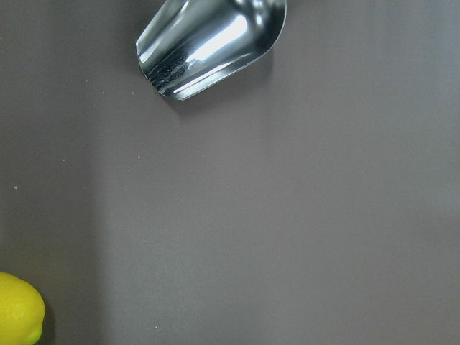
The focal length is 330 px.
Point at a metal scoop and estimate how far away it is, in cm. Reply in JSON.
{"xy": [208, 43], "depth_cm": 31.3}
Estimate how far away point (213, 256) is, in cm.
35.5
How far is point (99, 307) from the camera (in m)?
0.341
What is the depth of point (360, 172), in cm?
37.4
